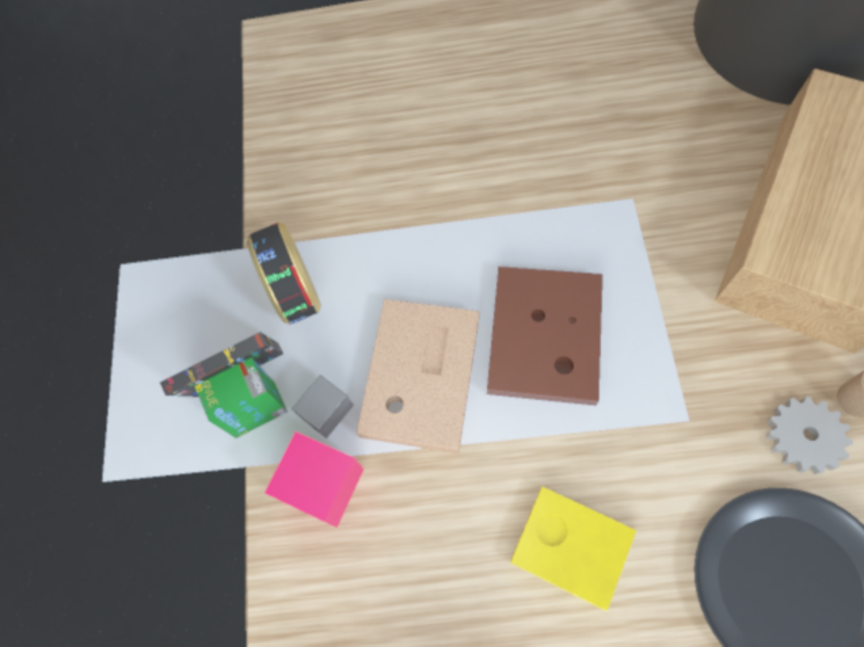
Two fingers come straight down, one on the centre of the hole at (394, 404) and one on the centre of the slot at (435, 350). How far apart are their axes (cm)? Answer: 6
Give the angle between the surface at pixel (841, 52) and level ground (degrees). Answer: 89
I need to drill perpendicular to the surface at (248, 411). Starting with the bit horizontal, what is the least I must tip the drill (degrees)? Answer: 0
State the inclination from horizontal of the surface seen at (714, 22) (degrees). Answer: 89
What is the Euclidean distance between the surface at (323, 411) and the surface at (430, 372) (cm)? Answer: 10
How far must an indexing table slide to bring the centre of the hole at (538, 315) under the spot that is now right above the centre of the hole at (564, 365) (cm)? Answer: 5
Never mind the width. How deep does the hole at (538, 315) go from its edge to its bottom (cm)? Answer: 1
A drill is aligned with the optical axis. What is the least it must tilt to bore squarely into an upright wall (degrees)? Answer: 68
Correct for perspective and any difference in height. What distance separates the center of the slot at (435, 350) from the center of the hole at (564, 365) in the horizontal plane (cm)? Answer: 11
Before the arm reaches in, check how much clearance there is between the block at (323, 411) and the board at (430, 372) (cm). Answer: 1
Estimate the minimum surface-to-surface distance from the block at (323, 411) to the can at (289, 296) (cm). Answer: 5
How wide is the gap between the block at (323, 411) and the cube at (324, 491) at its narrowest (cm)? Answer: 1
